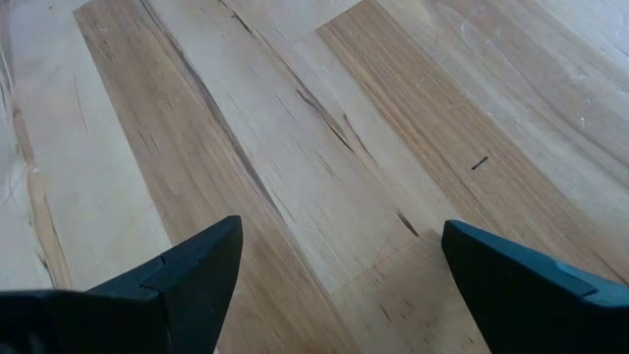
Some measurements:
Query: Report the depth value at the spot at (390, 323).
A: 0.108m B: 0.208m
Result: A: 0.108m
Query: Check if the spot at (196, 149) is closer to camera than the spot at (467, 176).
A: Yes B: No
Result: B: No
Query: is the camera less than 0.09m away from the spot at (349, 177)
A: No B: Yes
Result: A: No
